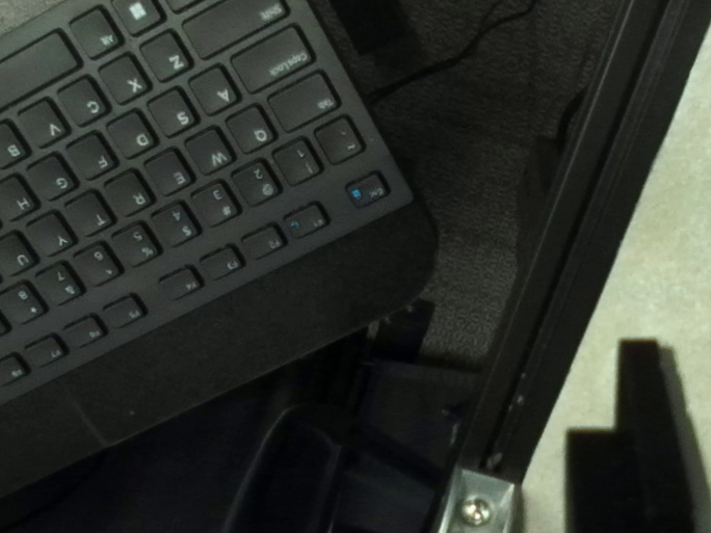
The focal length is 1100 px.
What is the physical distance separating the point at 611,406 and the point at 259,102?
20.9cm

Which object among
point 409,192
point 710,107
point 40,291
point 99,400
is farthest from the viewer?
point 99,400

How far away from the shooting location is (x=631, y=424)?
0.410 ft

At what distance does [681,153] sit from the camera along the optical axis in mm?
272

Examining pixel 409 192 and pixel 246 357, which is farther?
pixel 246 357

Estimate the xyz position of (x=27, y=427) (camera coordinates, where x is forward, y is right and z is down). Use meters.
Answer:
(0.531, -0.147, 0.074)

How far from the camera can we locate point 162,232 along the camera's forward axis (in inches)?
18.60

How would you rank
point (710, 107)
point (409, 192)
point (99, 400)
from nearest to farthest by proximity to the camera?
point (710, 107) → point (409, 192) → point (99, 400)

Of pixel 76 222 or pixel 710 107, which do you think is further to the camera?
pixel 76 222

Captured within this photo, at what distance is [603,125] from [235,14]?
0.668 feet

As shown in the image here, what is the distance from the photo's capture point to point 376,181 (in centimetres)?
45.1

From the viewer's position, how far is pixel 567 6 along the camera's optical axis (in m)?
1.131

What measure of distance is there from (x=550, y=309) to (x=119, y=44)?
231 millimetres

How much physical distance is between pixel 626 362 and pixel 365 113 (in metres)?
0.316

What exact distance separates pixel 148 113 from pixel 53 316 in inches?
3.90

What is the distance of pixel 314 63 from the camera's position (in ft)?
1.445

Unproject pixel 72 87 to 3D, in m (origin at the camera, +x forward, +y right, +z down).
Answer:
(0.459, -0.107, -0.068)

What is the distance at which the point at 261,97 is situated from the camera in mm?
448

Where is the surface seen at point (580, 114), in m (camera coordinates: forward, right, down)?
(0.279, 0.057, -0.038)

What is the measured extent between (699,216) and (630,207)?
0.059 ft

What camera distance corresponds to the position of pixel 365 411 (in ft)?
4.100

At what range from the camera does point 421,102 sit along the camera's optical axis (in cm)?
119.2
